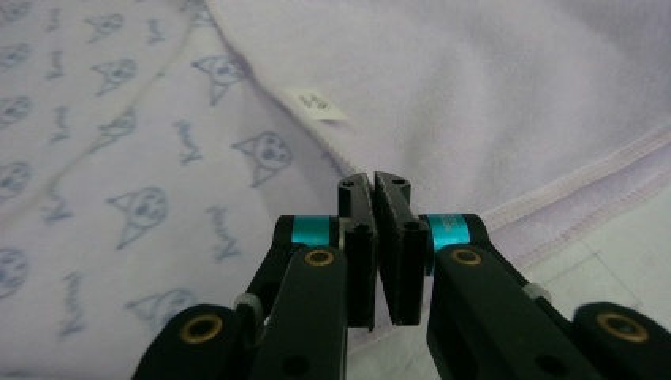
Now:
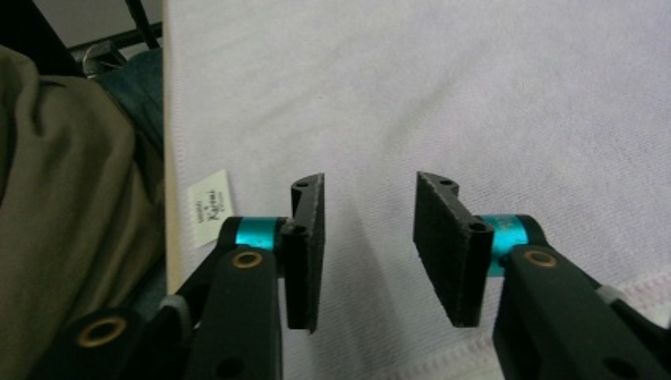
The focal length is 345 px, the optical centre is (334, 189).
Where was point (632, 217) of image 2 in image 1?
hidden
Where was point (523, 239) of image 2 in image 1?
on the gripper
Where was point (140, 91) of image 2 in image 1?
out of view
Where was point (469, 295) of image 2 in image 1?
on the gripper
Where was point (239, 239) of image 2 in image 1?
on the gripper
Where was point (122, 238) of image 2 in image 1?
out of view
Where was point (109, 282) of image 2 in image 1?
out of view
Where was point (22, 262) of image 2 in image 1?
out of view
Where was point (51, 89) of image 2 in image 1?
out of view
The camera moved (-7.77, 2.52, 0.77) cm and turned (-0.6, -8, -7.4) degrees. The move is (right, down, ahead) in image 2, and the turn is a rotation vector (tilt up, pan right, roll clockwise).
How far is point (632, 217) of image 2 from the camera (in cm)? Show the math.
Same point in image 1: hidden, so can't triangulate
Depth: about 13.5 cm
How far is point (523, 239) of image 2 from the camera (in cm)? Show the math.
Same point in image 1: it moves with the camera, so can't triangulate
Depth: about 7.9 cm
